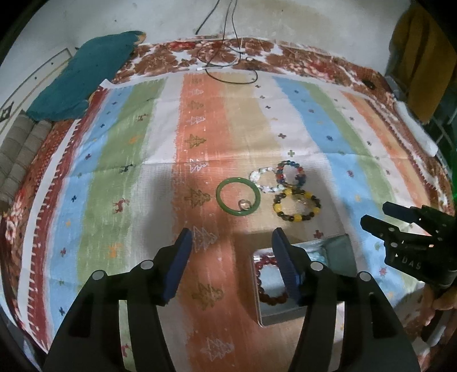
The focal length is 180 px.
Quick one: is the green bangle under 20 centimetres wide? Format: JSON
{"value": true}
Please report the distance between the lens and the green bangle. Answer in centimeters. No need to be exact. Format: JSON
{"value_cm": 27}
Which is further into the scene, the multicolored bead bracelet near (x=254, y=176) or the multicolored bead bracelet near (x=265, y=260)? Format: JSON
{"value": "multicolored bead bracelet near (x=254, y=176)"}
